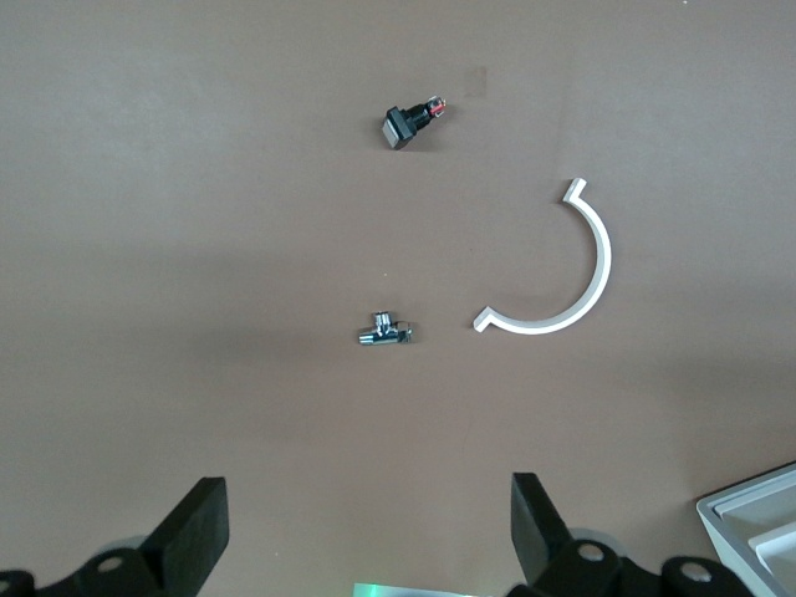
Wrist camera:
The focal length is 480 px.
How far past the fingertips, in the pointing direction, is the small metal fitting near column 388, row 332, in centimetres? Answer in a sentence.
In the pointing direction, the distance still to close between the jaws and the small metal fitting near column 388, row 332 is 38.3 centimeters.
How much do the fingers need to go left or right to get in line with the white curved strip, in centimetres? Answer in a sentence.
The horizontal offset in the image from the tool tip to the white curved strip is 20.5 centimeters right.
Would the white curved strip remain out ahead of the end effector after it moves 20 centimeters forward? Answer yes or no.
yes
vertical gripper-frame offset to the white curved strip, in centimetres? Answer in a sentence.
Viewed through the wrist-mounted camera, the white curved strip is displaced vertically from the gripper's boresight by 2.3 centimeters up.
